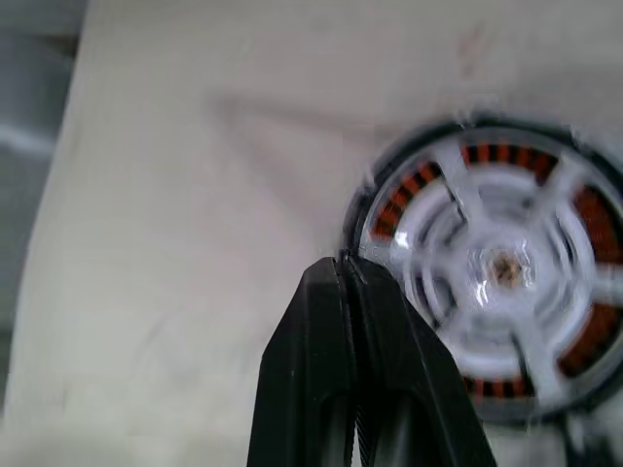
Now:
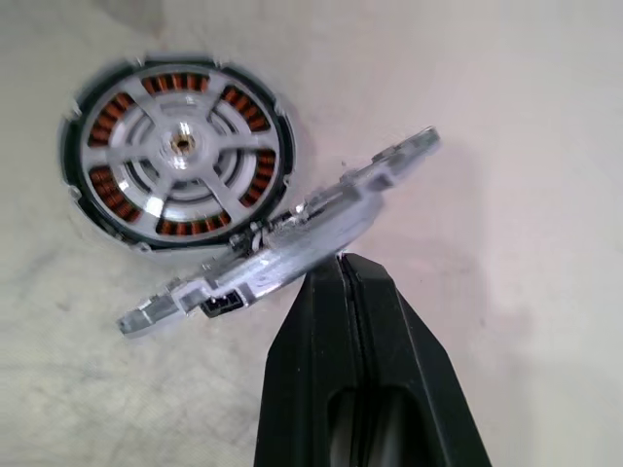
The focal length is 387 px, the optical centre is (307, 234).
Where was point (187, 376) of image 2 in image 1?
hidden
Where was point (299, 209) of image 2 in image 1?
moved
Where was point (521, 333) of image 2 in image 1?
out of view
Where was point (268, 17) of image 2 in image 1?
out of view
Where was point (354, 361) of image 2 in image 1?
on the gripper
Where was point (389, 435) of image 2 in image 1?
on the gripper
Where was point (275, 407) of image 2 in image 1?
on the gripper
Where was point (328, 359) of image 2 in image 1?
on the gripper
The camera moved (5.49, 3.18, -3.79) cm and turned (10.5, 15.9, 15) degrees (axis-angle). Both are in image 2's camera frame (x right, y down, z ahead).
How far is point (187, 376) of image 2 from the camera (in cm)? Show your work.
In image 1: hidden, so can't triangulate
Estimated depth ~ 16.1 cm
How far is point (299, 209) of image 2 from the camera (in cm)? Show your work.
In image 1: it moved, so can't triangulate
Estimated depth ~ 10.2 cm
